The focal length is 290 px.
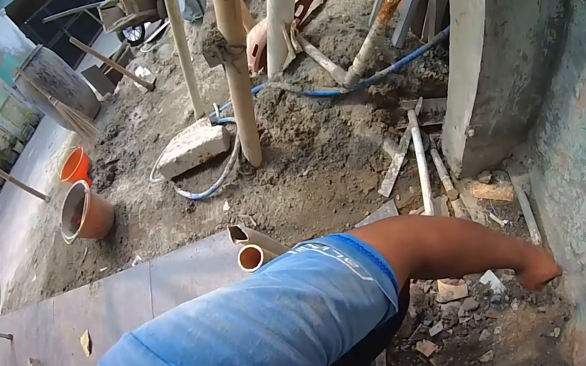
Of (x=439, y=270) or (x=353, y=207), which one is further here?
(x=353, y=207)

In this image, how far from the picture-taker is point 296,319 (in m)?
0.151

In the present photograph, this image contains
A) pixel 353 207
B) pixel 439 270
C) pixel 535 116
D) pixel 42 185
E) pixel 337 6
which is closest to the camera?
pixel 439 270

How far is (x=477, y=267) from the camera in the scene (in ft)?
0.913

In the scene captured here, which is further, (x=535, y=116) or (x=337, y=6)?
(x=337, y=6)

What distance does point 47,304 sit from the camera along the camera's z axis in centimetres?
103.9

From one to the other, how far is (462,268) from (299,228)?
0.630 metres

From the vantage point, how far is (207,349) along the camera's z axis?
11.9 cm

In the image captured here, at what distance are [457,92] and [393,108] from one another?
329mm

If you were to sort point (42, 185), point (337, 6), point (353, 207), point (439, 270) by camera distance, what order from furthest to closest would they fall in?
point (42, 185) > point (337, 6) > point (353, 207) > point (439, 270)

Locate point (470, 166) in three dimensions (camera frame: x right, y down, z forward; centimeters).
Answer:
(48.6, -4.8, 66.8)

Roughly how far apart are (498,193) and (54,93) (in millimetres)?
3046

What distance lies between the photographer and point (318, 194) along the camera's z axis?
2.954ft

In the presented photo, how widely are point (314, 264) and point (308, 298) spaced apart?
0.117ft

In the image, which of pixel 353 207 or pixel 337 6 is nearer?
pixel 353 207

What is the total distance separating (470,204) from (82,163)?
202.8 centimetres

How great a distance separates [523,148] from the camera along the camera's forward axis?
0.591 m

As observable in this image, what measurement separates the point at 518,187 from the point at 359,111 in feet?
1.784

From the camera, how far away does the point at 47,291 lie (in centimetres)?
111.9

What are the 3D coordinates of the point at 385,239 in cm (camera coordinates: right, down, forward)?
(8.4, 5.1, 24.7)

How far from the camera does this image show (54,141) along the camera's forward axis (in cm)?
300.6

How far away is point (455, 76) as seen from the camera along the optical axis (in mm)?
531

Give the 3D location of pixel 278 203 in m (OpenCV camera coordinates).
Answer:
(-0.049, 0.068, 0.929)
